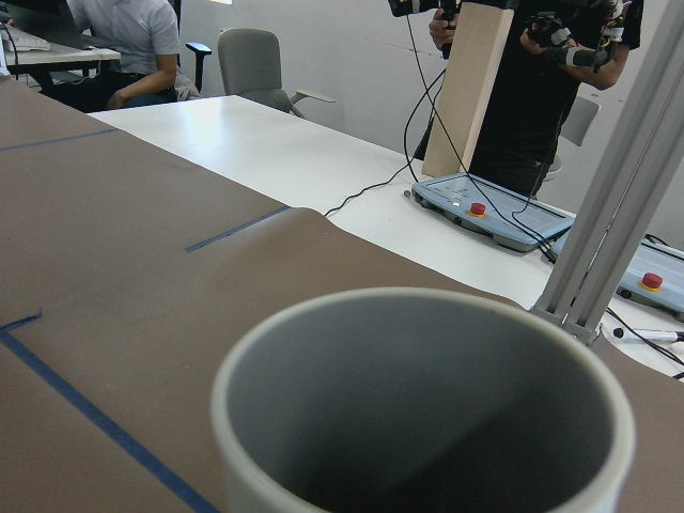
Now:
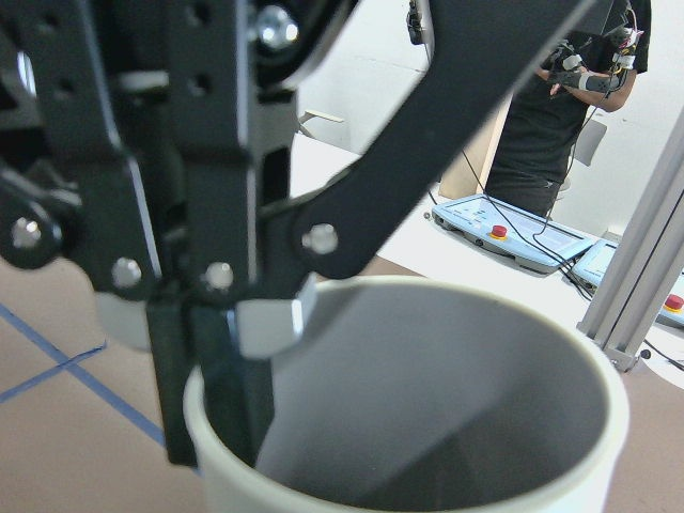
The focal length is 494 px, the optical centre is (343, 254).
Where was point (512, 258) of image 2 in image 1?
[490, 236]
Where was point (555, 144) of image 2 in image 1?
[544, 123]
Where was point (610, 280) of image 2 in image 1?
[569, 254]
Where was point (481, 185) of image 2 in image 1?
[463, 163]
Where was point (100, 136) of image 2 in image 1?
out of view
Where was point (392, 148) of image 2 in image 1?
out of view
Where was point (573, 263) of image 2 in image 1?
[553, 242]
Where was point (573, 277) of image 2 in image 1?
[552, 256]
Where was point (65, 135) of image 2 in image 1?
out of view
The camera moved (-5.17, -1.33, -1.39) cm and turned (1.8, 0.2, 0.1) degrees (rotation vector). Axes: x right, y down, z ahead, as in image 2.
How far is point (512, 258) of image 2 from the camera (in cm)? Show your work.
Same point in image 1: (490, 236)
Lens distortion: small
Without the rotation = (490, 236) rotated by (-1.8, -0.2, -0.1) degrees = (488, 251)
Shift in x = 488 - 512 = -24 px
Pixels from centre = 488 - 343 = 145 px
Depth = (focal length * move right - pixels from centre * move ahead) / shift = (494 * (-5.17) - 145 * (-1.39)) / (-24) = (-2553.98 - (-201.55)) / (-24) = -2352.43 / (-24) = 98.0 cm
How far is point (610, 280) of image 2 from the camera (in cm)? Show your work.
Same point in image 1: (569, 254)
Lens distortion: small
Without the rotation = (569, 254) rotated by (-1.8, -0.2, -0.1) degrees = (567, 269)
Shift in x = 567 - 610 = -43 px
Pixels from centre = 567 - 343 = 224 px
Depth = (focal length * move right - pixels from centre * move ahead) / shift = (494 * (-5.17) - 224 * (-1.39)) / (-43) = (-2553.98 - (-311.36)) / (-43) = -2242.62 / (-43) = 52.2 cm
